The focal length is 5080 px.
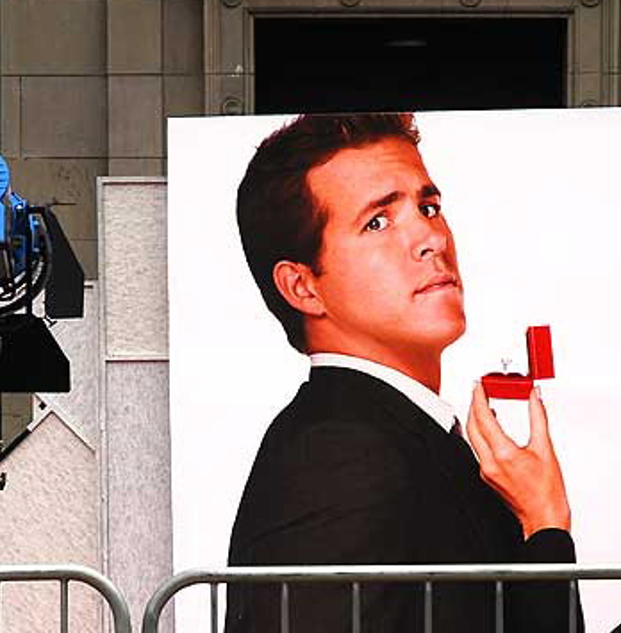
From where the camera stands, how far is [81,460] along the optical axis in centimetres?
2271

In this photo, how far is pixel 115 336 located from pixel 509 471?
6.10 ft

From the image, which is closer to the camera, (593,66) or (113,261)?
(113,261)

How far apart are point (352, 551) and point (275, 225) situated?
4.80 feet

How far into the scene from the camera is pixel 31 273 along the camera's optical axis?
16.7m

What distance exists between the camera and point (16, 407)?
34.0m

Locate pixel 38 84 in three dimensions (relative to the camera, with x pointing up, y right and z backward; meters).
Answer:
(1.58, -1.85, -34.59)

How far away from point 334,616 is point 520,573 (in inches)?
264

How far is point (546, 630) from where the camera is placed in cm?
2216

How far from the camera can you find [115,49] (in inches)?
1349

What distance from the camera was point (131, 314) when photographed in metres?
22.4

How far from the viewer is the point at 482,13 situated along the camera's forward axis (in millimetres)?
34869

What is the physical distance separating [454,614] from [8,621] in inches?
80.8

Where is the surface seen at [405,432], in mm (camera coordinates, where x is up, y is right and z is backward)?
(-507, 417, -22179)

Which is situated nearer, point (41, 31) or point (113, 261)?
point (113, 261)

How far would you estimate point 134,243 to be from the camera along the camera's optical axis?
22.4 m

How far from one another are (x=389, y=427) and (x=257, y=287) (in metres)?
0.84

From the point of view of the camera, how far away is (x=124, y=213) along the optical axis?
22.3 metres

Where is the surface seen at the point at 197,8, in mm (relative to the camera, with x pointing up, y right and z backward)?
(2088, -766, -34395)

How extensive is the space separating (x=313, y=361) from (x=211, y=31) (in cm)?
1229
